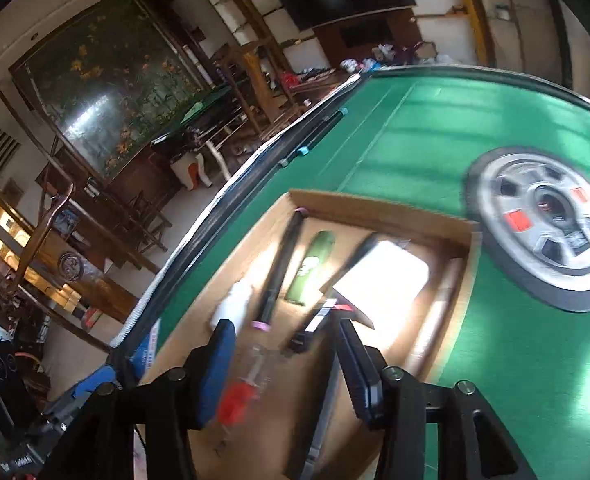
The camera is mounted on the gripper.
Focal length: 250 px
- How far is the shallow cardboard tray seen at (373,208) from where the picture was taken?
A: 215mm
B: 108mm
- A: 215mm
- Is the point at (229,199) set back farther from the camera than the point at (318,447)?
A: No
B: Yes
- B: Yes
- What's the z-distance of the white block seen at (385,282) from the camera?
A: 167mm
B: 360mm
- A: 167mm
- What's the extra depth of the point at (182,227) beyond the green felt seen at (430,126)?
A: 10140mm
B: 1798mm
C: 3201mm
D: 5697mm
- B: 1798mm
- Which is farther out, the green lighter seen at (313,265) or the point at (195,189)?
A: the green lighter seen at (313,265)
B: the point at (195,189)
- B: the point at (195,189)
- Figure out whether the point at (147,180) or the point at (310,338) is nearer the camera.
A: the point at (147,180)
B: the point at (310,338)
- B: the point at (310,338)
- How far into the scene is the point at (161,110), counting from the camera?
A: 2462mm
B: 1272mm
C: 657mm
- A: 2462mm
